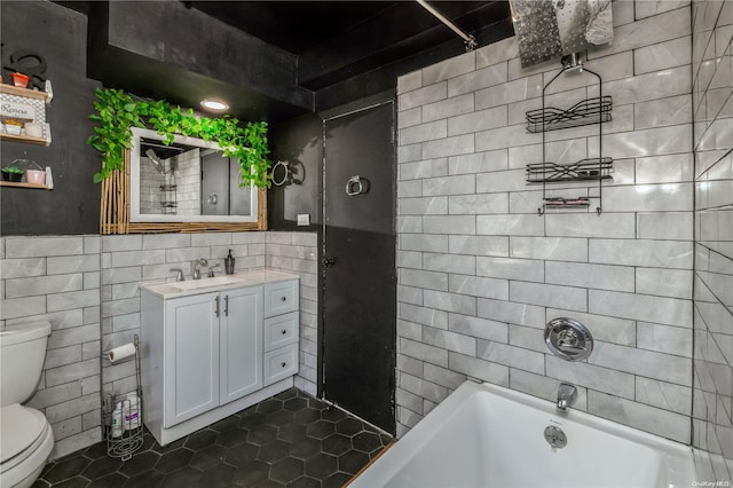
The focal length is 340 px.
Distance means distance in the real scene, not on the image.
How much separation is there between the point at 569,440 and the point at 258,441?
1874 millimetres

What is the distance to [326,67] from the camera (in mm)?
2439

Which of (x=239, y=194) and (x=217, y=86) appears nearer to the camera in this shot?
(x=217, y=86)

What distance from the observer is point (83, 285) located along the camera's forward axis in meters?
2.21

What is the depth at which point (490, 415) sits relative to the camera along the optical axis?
1735 mm

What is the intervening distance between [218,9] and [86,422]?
2.74 metres

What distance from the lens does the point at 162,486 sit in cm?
191

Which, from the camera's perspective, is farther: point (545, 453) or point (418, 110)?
point (418, 110)

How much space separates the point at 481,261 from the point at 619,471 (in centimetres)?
104

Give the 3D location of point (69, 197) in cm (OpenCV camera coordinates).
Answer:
(-187, -29, 215)

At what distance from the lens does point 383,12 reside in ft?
6.82

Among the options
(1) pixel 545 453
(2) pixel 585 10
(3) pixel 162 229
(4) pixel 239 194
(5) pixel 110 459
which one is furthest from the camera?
(4) pixel 239 194

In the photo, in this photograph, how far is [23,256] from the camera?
199 centimetres

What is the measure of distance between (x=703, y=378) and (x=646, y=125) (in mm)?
966

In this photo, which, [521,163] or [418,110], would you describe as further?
[418,110]

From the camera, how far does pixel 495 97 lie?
180cm

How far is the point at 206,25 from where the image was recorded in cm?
213

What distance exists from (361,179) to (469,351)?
1.35m

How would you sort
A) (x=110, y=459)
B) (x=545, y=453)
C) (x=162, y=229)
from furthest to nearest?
(x=162, y=229) > (x=110, y=459) > (x=545, y=453)

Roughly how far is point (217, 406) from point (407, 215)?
1913 mm

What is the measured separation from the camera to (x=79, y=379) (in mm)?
2197

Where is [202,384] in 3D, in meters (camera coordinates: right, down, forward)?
(-1.15, 0.98, 2.38)

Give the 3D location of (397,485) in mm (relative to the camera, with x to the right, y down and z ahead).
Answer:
(114, 876, 1241)
